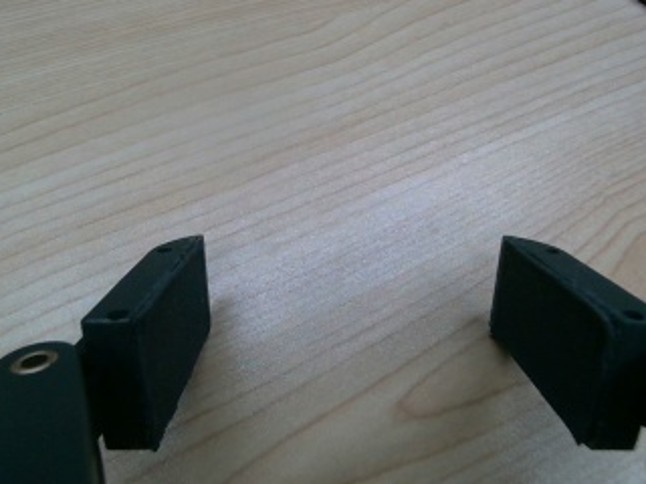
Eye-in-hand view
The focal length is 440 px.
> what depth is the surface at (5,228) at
114mm
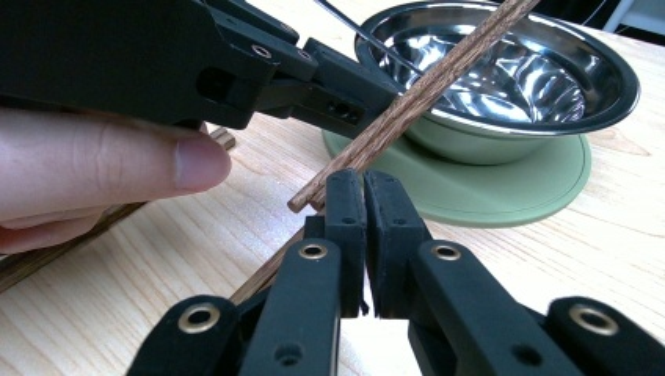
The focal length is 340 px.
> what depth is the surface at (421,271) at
73mm
